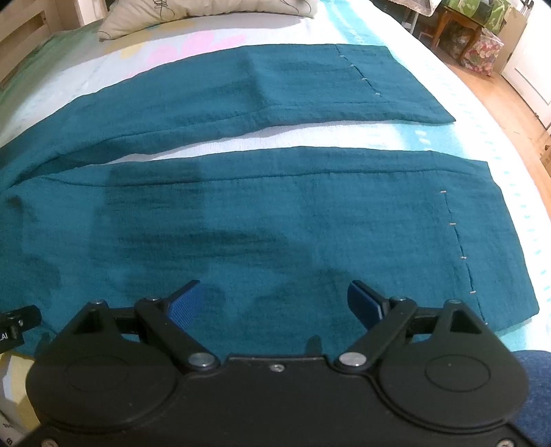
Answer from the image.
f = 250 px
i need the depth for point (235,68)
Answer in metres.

~0.326 metres.

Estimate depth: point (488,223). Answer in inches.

~8.7 inches.

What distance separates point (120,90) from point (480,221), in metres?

~0.521 metres.

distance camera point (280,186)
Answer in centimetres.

~23.9 centimetres.

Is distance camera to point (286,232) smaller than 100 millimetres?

No.

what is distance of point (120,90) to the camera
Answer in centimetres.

~31.3 centimetres.

